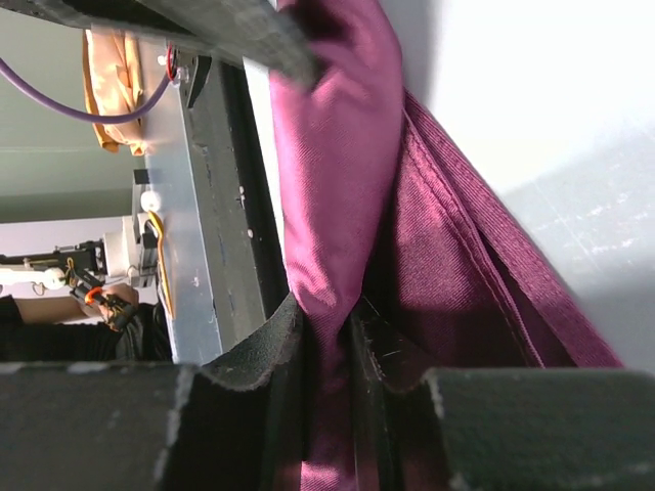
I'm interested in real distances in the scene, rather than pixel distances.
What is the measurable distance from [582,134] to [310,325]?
80 millimetres

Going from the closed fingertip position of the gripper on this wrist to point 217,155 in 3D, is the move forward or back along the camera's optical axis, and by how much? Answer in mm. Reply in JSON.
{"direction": "forward", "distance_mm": 153}

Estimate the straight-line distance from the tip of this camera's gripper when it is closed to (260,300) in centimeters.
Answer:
11.4

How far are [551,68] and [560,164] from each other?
2.1 cm

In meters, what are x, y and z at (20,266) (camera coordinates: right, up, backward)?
(-0.668, -0.054, -0.869)

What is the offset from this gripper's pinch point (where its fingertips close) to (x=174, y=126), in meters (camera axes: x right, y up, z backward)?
(-0.177, 0.150, -0.314)

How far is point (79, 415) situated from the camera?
1.27 inches

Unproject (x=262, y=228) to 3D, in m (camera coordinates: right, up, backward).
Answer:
(-0.042, 0.009, -0.257)

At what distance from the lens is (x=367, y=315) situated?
0.360ft

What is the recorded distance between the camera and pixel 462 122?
10.8 cm

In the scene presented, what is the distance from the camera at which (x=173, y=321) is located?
65.4 cm

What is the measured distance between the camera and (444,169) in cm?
11.3

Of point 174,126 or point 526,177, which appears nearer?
point 526,177

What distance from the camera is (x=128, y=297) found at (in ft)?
3.023

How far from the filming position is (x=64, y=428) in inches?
1.25

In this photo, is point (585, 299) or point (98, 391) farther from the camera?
point (585, 299)

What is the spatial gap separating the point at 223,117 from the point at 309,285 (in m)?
0.205

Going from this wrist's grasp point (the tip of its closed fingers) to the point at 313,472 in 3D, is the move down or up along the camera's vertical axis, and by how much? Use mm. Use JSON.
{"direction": "down", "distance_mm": 48}

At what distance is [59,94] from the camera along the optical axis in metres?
1.306

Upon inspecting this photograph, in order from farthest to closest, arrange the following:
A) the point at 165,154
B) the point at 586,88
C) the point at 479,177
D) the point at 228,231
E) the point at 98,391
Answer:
the point at 165,154
the point at 228,231
the point at 479,177
the point at 586,88
the point at 98,391

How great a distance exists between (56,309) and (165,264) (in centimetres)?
46.3

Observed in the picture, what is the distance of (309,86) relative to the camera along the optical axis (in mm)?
114

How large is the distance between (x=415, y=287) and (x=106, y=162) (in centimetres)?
185.3

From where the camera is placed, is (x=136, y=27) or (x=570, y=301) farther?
(x=136, y=27)

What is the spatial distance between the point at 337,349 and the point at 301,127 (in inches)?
2.52

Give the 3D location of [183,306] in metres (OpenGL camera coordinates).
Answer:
(-0.192, -0.085, -0.533)

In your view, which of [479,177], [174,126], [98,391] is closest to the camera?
[98,391]
